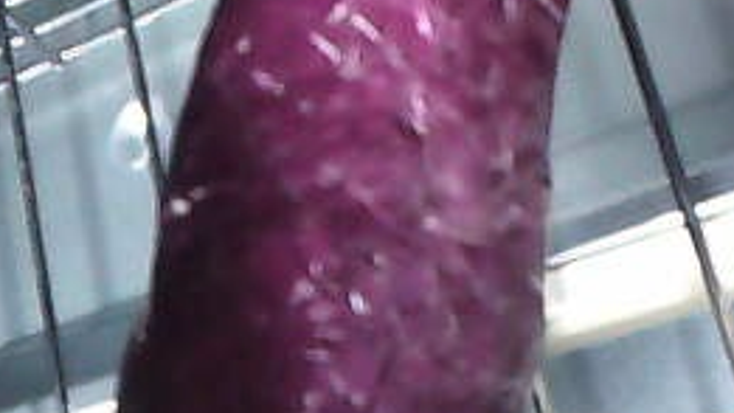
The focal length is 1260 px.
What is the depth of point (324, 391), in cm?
10.3
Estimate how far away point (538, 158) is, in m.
0.12
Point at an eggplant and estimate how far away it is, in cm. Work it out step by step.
Pixel: (355, 257)
Opposite edges: (173, 156), (547, 207)
Apparent size = √((547 - 173)² + (207 - 156)²) = 377 px
Physical size ≈ 3.4 cm
Distance from the camera = focal length × physical size / apparent size = 1260 × 3.4 / 377 = 11.4 cm
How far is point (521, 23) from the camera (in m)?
0.11
